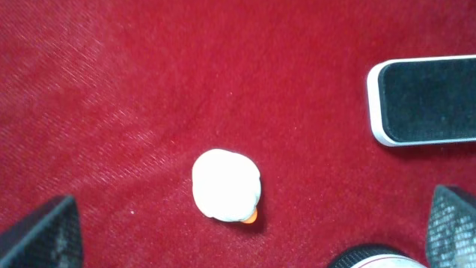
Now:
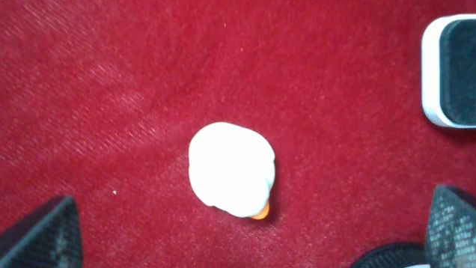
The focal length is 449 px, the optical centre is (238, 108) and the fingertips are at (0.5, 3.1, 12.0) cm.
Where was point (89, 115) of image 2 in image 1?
[112, 150]
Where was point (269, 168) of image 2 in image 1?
[256, 184]
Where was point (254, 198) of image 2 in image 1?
[245, 203]
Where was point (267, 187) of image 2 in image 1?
[255, 198]
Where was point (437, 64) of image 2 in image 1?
[377, 96]
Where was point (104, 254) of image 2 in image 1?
[123, 266]
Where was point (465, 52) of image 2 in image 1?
[397, 86]
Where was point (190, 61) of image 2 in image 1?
[191, 104]
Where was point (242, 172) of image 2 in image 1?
[235, 184]
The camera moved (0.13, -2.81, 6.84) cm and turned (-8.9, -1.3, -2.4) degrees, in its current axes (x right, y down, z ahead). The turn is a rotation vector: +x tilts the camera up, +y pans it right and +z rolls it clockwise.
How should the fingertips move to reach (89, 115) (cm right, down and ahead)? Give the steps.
Match in image 1: (112, 150)
Lens distortion: small
Without the rotation = (112, 150) rotated by (8.9, 1.3, 2.4) degrees = (123, 75)
Shift in y = 75 − 115 = -40 px
Pixels from centre = 75 − 108 = -33 px
Depth = (focal length × move down − pixels from centre × move ahead) / shift = (449 × (-2.81) − (-33) × 6.84) / (-40) = (-1261.69 − (-225.72)) / (-40) = -1035.97 / (-40) = 25.9 cm
Right of the camera = (x − centre x) × depth / focal length = (89 − 238) × 25.9 / 449 = -8.6 cm
Down from the camera = (y − centre y) × depth / focal length = (115 − 108) × 25.9 / 449 = 0.4 cm
Offset = (right, down, depth) − fingertips = (-8.6, 0.4, 25.9) − (0.5, 3.1, 12.0) = (-9.1, -2.7, 13.9) cm
Between the fingers? no
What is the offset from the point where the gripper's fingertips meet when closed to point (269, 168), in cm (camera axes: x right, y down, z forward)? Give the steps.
Match in image 1: (256, 184)
Lens distortion: small
Without the rotation = (256, 184) rotated by (8.9, 1.3, 2.4) degrees = (264, 114)
Shift in y = 114 − 168 = -54 px
Pixels from centre = 114 − 108 = 6 px
Depth = (focal length × move down − pixels from centre × move ahead) / shift = (449 × (-2.81) − 6 × 6.84) / (-54) = (-1261.69 − 41.04) / (-54) = -1302.73 / (-54) = 24.1 cm
Right of the camera = (x − centre x) × depth / focal length = (269 − 238) × 24.1 / 449 = 1.7 cm
Down from the camera = (y − centre y) × depth / focal length = (168 − 108) × 24.1 / 449 = 3.2 cm
Offset = (right, down, depth) − fingertips = (1.7, 3.2, 24.1) − (0.5, 3.1, 12.0) = (1.2, 0.1, 12.1) cm
Between the fingers? no
